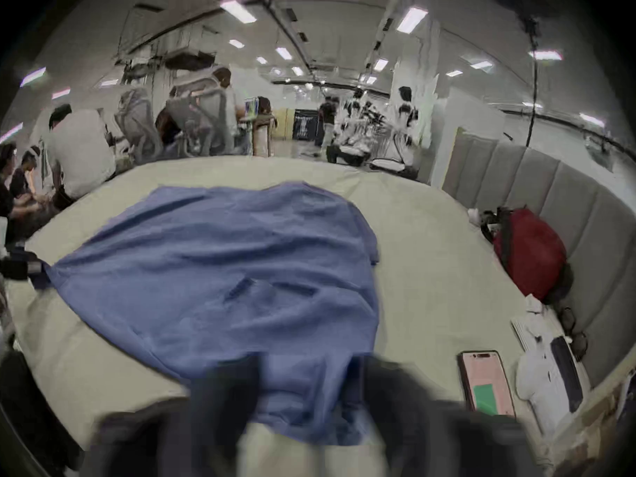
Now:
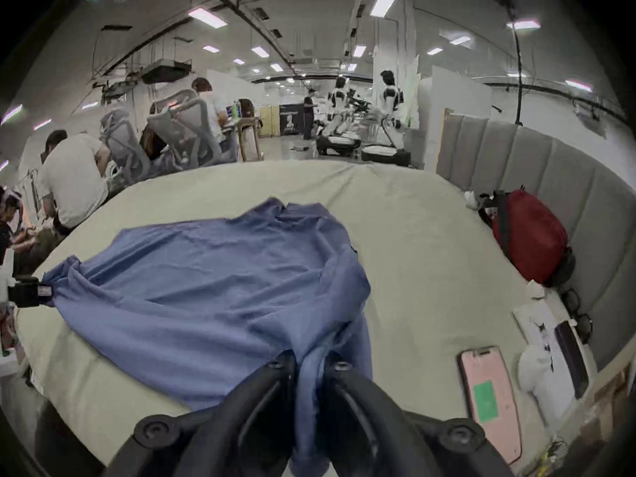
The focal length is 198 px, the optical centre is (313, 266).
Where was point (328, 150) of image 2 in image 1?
[338, 159]
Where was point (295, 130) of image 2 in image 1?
[307, 136]
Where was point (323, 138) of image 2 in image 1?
[334, 146]
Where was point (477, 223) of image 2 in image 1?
[479, 237]
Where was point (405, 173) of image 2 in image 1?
[413, 186]
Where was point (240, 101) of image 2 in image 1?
[259, 98]
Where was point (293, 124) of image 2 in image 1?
[307, 129]
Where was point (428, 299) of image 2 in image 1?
[430, 297]
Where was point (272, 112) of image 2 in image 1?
[287, 115]
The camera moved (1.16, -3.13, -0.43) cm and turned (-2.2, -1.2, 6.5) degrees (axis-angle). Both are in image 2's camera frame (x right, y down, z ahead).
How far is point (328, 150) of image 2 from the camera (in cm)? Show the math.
In image 1: (338, 159)
Lens distortion: too large to triangulate
Depth by eye ≈ 319.7 cm
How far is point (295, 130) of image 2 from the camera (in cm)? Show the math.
In image 1: (307, 136)
Lens distortion: too large to triangulate
Depth by eye ≈ 596.3 cm
